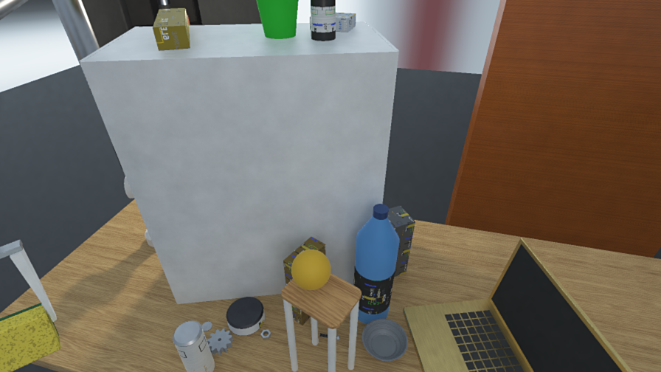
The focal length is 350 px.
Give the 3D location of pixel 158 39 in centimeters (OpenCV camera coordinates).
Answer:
(-27.9, -23.8, 57.0)

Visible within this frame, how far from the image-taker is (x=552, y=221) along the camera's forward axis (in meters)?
1.589

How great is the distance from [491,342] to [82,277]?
1.030 meters

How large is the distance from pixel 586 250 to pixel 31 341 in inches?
49.06

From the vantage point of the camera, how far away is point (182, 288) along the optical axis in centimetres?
83.3

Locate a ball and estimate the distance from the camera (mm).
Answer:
(310, 269), 558 mm

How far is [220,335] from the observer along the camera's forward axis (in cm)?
77.6

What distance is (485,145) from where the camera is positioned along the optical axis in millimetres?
1470

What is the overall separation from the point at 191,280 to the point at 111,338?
0.209 m

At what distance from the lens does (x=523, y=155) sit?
1.453m

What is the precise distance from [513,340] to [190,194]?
753 millimetres

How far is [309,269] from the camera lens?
21.96 inches

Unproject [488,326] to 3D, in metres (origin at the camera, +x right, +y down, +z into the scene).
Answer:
(0.359, 0.320, 0.798)

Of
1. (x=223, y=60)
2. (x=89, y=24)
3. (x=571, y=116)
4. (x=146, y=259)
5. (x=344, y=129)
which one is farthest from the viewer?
(x=571, y=116)

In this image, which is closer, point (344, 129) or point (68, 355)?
point (344, 129)

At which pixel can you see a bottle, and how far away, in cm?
(375,265), 70.1 cm

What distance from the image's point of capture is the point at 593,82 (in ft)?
4.076

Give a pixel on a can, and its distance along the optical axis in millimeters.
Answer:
(246,316), 794 millimeters

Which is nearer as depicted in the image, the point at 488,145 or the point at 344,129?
the point at 344,129

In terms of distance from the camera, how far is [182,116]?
0.594 meters

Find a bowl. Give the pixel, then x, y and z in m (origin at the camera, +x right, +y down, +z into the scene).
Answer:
(384,339), at (0.121, 0.343, 0.781)
